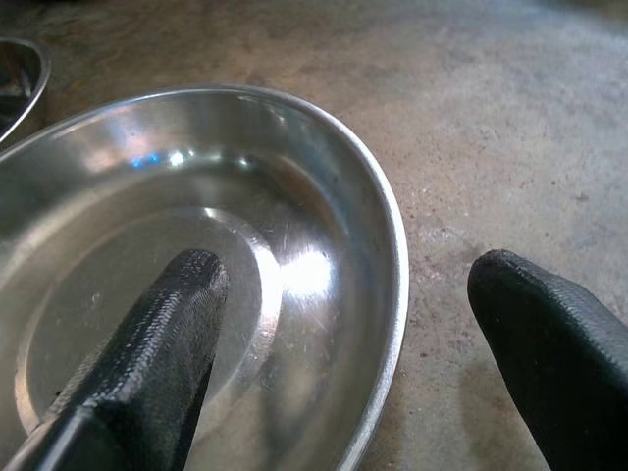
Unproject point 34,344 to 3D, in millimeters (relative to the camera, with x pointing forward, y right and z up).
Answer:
(147, -106, -43)

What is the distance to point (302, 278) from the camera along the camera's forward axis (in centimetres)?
14.2

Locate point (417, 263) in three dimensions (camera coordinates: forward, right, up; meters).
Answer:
(0.140, 0.036, -0.012)

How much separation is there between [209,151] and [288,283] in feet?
0.250

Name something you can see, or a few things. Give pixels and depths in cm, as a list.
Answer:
- plate [148,226]: 17.4 cm

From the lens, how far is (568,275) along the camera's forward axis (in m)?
0.129

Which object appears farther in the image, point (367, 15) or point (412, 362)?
point (367, 15)

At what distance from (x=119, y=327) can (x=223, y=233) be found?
9.9 cm

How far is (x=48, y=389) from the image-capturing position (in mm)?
135

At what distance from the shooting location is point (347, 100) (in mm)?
205

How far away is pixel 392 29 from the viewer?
0.783 feet

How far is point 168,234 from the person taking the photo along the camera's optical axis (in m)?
0.169

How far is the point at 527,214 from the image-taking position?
0.145m

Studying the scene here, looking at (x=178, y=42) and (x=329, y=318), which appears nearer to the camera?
(x=329, y=318)

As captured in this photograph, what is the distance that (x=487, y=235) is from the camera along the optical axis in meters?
0.142

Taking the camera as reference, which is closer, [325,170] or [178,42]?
[325,170]

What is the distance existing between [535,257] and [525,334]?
0.067 meters
